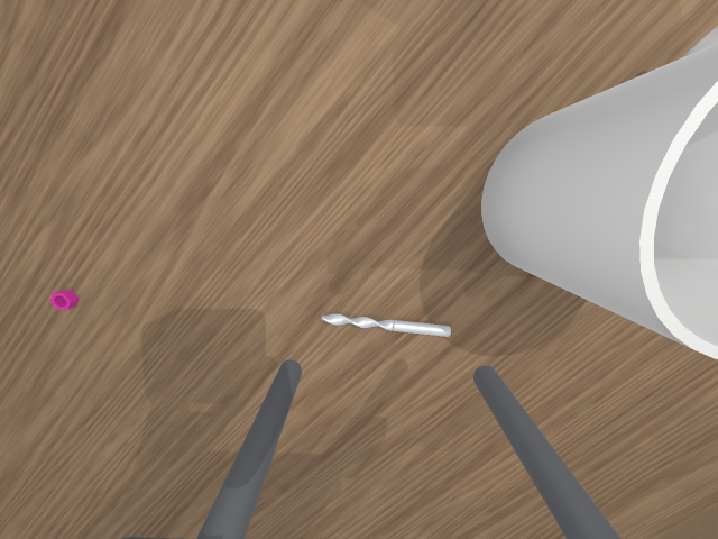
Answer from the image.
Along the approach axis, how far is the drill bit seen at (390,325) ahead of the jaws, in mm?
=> 50 mm
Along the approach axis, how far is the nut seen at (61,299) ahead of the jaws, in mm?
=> 51 mm
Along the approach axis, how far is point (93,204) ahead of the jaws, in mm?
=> 53 mm
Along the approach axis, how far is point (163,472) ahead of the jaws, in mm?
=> 53 mm
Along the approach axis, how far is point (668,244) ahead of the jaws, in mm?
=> 30 mm
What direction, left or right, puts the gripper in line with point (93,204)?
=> left
